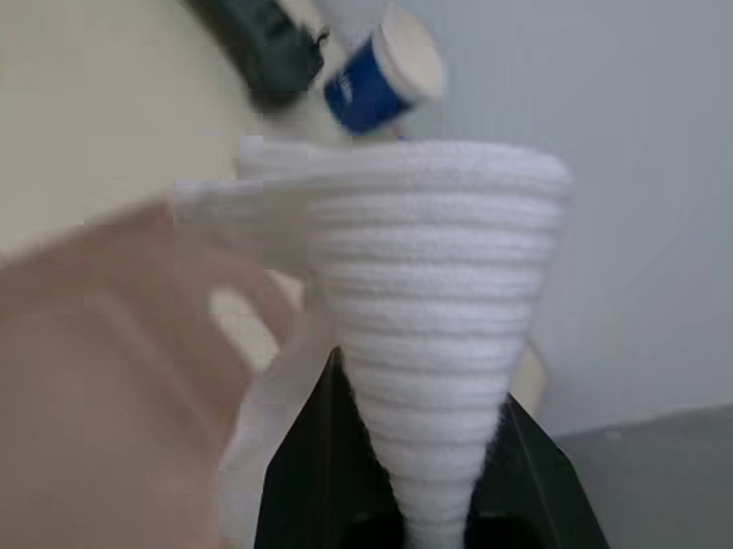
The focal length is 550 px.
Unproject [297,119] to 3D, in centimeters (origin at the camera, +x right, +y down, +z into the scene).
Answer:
(-6.1, -13.4, 47.5)

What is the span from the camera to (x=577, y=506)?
0.189 feet

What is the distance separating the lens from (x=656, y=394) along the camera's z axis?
2.019ft

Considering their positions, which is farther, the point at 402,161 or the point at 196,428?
the point at 196,428

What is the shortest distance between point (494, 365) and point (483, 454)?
1.0cm

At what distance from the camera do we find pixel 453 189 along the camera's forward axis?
0.056m

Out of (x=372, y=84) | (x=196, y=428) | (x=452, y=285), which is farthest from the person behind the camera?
(x=372, y=84)

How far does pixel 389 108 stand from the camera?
479mm

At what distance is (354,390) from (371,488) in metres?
0.011

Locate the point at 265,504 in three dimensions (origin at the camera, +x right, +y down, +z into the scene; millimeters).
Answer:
(-11, 25, 57)

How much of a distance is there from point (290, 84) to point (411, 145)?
1.311 feet

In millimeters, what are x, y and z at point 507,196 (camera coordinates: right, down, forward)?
(14, -8, 57)

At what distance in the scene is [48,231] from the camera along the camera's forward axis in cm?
27.0

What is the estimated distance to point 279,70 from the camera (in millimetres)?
425

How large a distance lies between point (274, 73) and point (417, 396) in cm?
41.3

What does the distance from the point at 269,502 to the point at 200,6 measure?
464mm

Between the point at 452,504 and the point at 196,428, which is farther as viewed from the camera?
the point at 196,428

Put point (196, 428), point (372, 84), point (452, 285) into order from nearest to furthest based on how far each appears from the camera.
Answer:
point (452, 285) < point (196, 428) < point (372, 84)

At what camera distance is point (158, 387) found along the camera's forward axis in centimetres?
27.6

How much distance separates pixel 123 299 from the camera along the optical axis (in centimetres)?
28.2

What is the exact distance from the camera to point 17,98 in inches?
11.18
